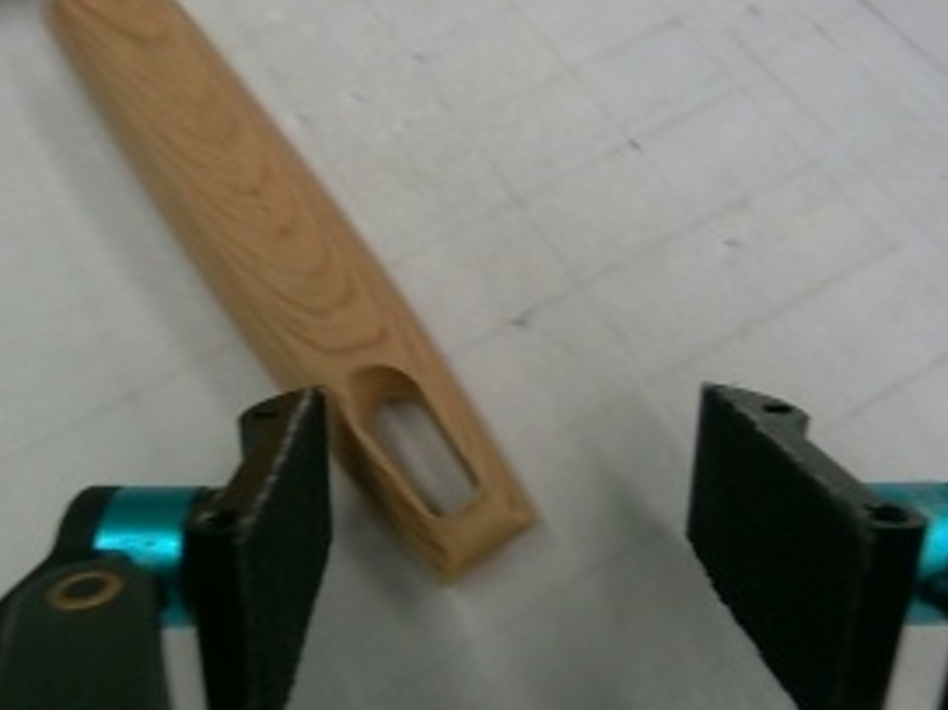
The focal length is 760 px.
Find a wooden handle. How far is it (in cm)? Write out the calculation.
Position in the image: (278, 250)
Endpoints: (229, 307), (347, 225)
Span in the image = √((347 − 229)² + (307 − 225)²) = 144 px
Physical span ≈ 2.1 cm
Depth = focal length × physical span ÷ span in the image = 760 × 2.1 ÷ 144 = 11.1 cm
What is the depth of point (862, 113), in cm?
13.2
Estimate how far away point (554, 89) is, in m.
0.137
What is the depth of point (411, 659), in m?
0.103
